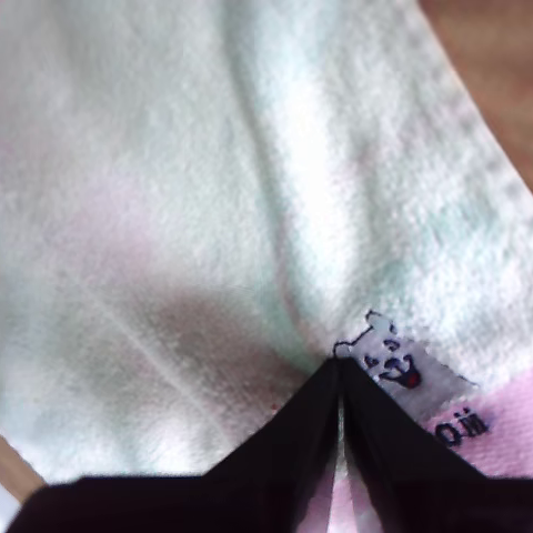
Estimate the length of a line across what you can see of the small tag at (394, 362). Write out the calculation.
Physical span: about 2.5 cm
Opposite edges: (360, 334), (444, 402)
Span in pixels = sqrt((444 - 360)^2 + (402 - 334)^2) = 108 px
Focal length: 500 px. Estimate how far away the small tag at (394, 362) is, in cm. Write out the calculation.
Depth = focal length * physical span / span in pixels = 500 * 2.5 / 108 = 11.6 cm
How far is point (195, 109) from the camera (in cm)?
12.3
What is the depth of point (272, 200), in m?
0.12
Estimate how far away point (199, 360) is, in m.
0.14
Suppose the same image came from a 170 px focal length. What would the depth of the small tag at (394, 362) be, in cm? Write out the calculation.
Depth = focal length * physical span / span in pixels = 170 * 2.5 / 108 = 3.9 cm
